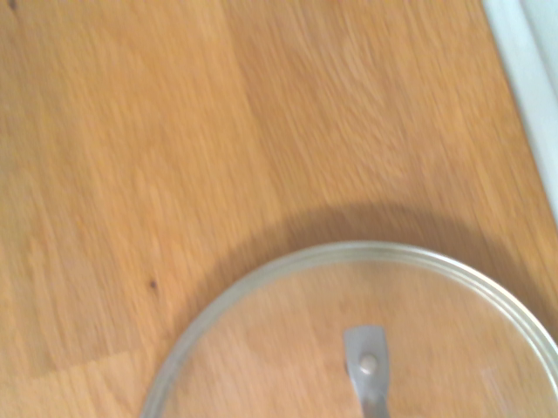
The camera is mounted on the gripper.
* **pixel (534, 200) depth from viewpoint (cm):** 20.6
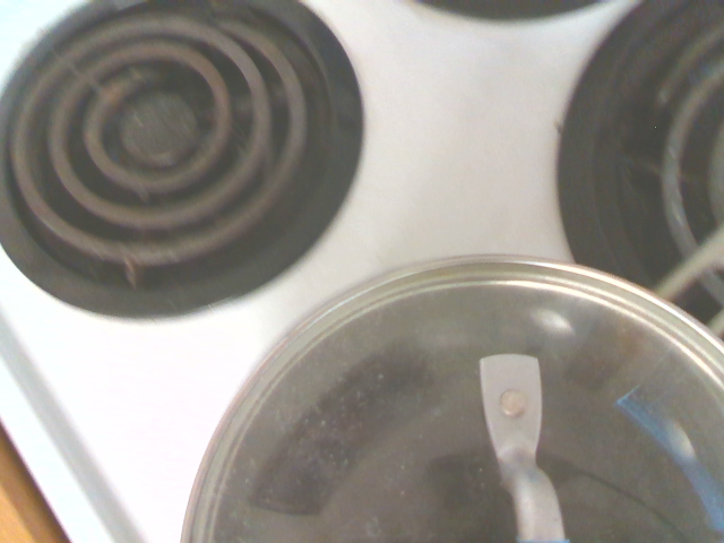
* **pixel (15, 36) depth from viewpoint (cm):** 35.0
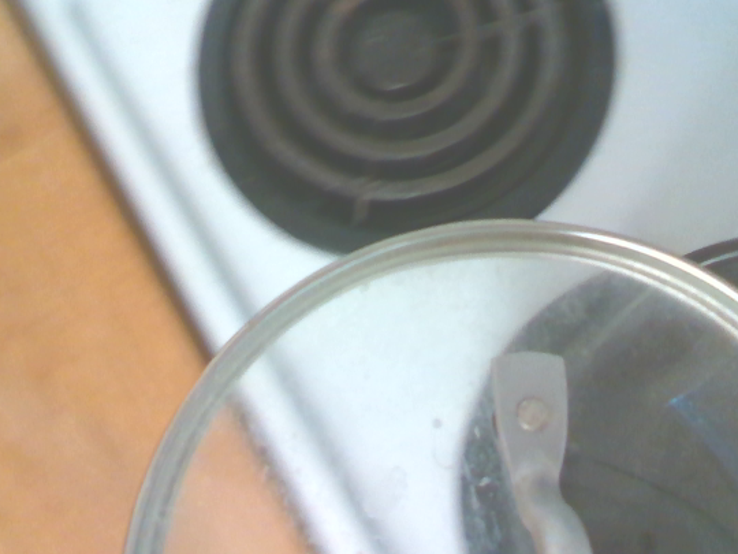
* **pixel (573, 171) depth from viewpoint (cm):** 34.5
